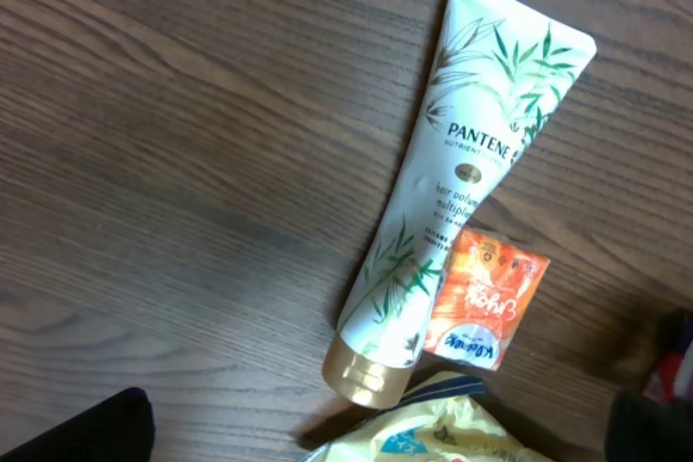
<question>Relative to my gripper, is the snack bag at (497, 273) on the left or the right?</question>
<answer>right</answer>
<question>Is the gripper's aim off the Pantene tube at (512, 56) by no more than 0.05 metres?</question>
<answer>no</answer>
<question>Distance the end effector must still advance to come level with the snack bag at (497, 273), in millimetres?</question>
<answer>144</answer>
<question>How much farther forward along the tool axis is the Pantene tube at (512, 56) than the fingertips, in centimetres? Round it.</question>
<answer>16</answer>
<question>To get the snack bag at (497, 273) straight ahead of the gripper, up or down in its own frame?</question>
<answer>down</answer>
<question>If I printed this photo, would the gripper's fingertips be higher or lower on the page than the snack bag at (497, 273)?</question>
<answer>lower</answer>
